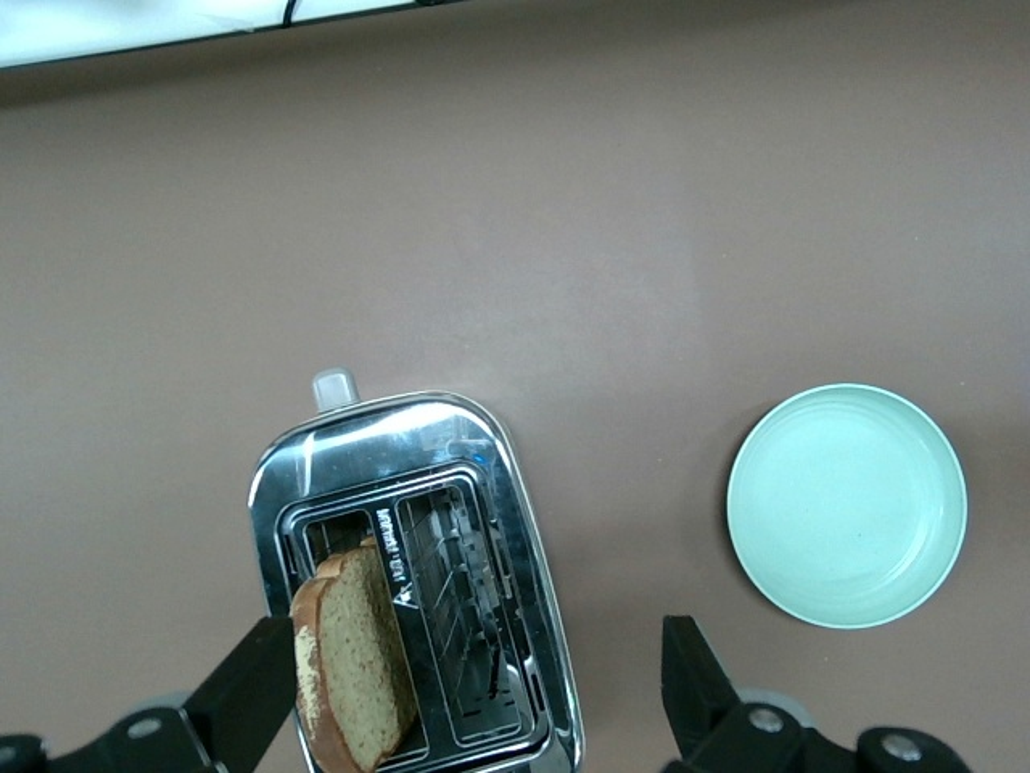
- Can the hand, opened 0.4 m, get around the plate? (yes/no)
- yes
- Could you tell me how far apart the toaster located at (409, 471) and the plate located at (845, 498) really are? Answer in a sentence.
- The 3D distance between the toaster located at (409, 471) and the plate located at (845, 498) comes to 0.38 m.
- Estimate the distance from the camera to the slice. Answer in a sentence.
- Along the camera's viewing axis, the slice is 0.31 m out.
